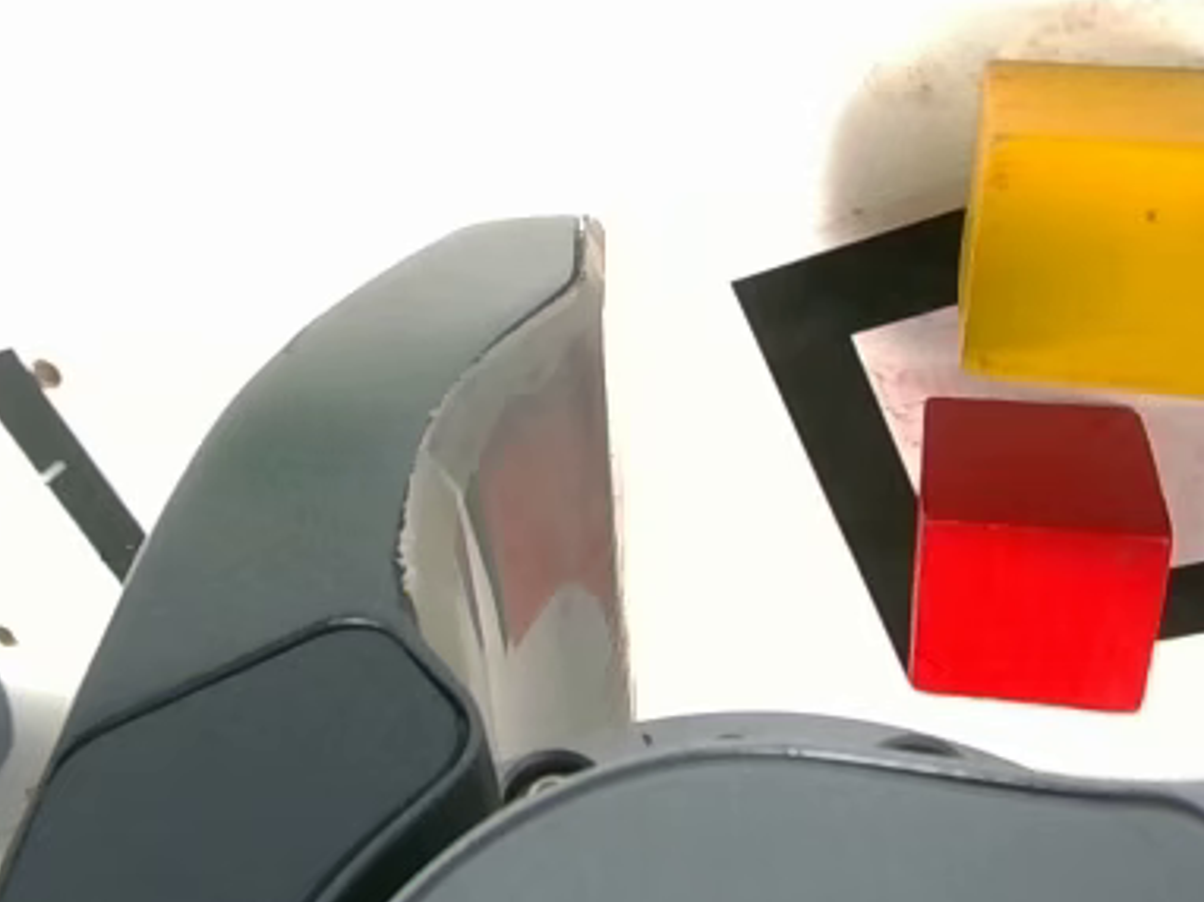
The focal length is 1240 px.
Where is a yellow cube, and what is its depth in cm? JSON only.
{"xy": [1126, 200], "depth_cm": 17.7}
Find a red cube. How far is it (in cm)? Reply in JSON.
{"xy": [1041, 562], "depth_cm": 20.7}
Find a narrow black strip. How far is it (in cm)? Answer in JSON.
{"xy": [14, 392], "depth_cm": 30.4}
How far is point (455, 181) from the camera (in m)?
0.247
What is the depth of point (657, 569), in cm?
28.1
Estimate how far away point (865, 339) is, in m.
0.241
